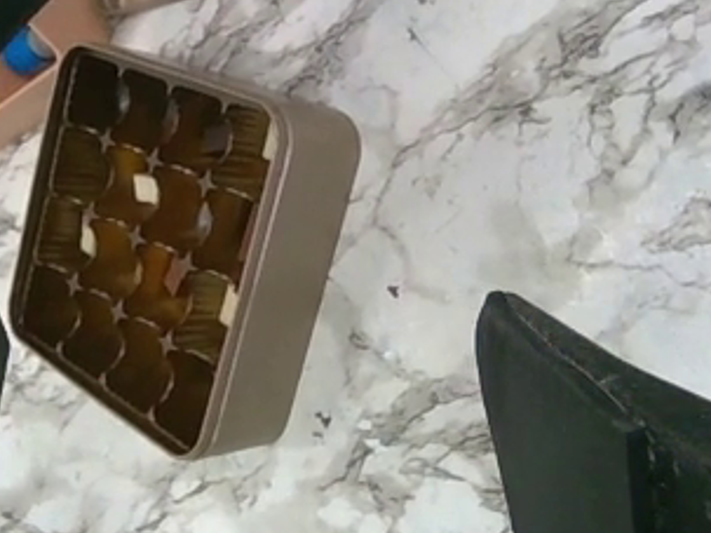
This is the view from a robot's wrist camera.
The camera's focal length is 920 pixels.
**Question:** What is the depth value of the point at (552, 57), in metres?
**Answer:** Estimated at 0.396 metres.

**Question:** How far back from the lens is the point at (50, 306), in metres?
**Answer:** Maybe 0.536 metres.

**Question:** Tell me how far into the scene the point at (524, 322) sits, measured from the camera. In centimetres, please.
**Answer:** 12.8 centimetres.

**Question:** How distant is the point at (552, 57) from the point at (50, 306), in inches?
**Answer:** They're about 12.6 inches apart.

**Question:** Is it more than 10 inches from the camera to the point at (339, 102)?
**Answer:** Yes.

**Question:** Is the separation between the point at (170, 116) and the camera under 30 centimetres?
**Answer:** No.

